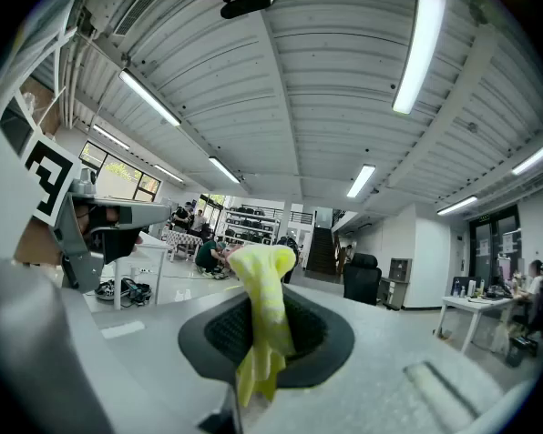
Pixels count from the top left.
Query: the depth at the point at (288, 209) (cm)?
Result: ~450.4 centimeters
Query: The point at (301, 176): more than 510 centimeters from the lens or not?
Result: No
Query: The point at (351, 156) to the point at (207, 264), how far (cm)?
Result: ~376.0 centimeters
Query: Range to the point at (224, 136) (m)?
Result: ~2.414 meters
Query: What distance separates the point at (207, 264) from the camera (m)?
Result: ~2.945 meters
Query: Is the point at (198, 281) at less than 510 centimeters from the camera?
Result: Yes
